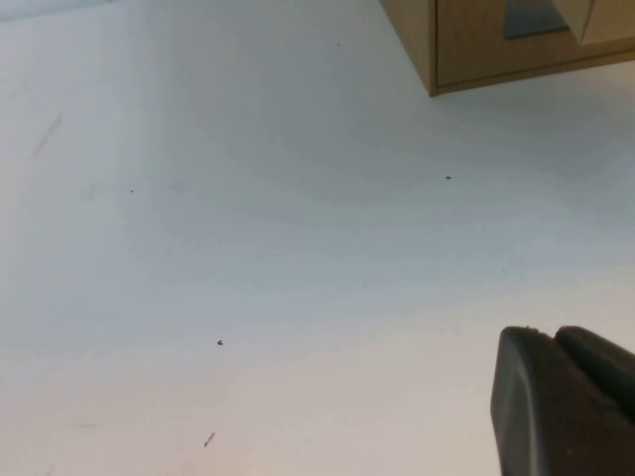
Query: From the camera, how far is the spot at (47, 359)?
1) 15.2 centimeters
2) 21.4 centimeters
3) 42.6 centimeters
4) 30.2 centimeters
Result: 4)
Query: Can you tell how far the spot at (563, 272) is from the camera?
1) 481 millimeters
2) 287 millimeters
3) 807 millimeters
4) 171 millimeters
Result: 2)
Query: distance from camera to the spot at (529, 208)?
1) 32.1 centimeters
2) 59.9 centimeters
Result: 1)
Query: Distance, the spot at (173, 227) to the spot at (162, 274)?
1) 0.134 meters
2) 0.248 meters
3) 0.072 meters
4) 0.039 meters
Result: 4)
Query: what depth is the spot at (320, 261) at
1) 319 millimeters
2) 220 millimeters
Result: 1)
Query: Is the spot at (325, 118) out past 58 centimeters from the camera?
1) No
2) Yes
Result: 1)
